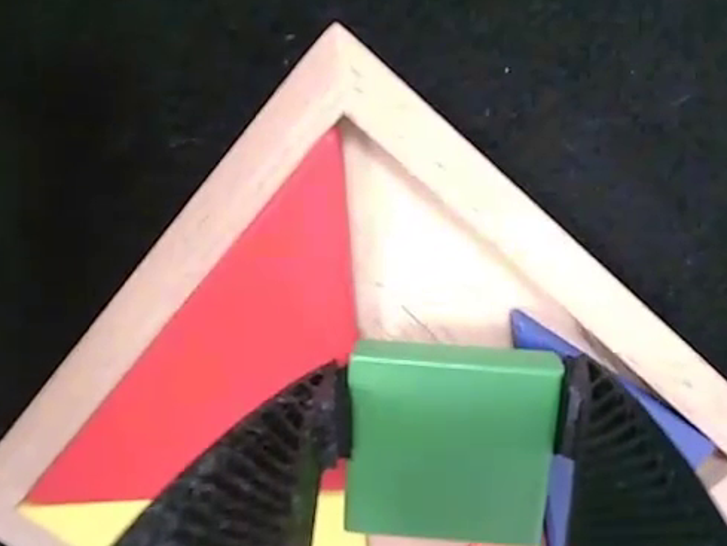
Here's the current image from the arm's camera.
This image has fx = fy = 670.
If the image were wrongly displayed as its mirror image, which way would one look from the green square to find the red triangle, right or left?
Right
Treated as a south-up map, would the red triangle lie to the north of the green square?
No
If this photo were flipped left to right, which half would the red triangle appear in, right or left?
Right
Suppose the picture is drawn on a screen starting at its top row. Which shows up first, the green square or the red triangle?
The red triangle
